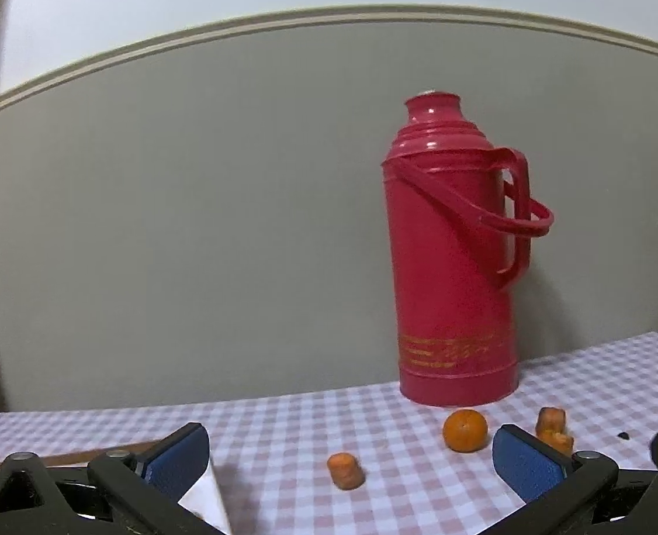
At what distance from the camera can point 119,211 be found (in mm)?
608

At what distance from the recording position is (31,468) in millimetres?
74

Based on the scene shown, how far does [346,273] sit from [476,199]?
8.93 inches

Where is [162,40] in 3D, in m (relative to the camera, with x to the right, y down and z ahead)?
(-0.268, -0.373, 0.599)

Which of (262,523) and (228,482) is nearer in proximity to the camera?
(262,523)

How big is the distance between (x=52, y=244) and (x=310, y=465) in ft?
1.776

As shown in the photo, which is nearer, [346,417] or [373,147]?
[346,417]

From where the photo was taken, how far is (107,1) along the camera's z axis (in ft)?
2.027

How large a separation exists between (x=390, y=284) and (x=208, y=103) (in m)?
0.382

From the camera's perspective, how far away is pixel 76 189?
605mm

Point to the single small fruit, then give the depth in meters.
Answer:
[346,469], 0.327 meters

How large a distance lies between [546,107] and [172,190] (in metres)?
0.594

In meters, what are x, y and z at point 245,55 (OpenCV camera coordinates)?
(-0.128, -0.326, 0.603)

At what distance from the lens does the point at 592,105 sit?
0.613m

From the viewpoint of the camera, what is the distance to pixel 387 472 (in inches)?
13.63

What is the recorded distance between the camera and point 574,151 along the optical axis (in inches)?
24.23

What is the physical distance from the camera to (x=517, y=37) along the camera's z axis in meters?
0.608

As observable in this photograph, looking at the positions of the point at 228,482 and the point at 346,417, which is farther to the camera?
the point at 346,417
